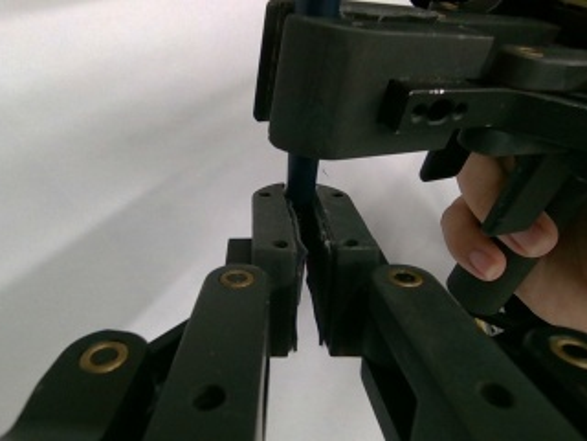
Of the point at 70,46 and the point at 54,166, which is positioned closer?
the point at 54,166

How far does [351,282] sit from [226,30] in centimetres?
18.4

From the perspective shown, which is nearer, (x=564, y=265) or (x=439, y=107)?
(x=439, y=107)

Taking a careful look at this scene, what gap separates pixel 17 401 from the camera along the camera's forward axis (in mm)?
102

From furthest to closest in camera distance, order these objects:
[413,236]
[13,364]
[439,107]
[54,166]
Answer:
1. [413,236]
2. [54,166]
3. [13,364]
4. [439,107]

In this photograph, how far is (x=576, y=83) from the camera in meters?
0.09

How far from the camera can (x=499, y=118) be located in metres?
0.08

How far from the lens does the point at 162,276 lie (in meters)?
0.14

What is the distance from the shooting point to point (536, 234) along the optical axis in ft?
0.46

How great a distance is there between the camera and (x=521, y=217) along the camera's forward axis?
0.413ft

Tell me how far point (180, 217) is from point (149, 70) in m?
0.07

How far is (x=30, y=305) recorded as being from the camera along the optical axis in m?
0.11

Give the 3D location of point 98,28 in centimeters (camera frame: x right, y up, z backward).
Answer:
(-8.3, 8.1, -16.2)

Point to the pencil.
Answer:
(301, 179)

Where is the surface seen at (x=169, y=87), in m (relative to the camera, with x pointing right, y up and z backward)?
(-0.056, 0.060, -0.175)

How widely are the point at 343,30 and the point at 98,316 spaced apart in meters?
0.11

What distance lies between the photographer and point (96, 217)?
13.4 centimetres

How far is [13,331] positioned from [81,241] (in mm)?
33
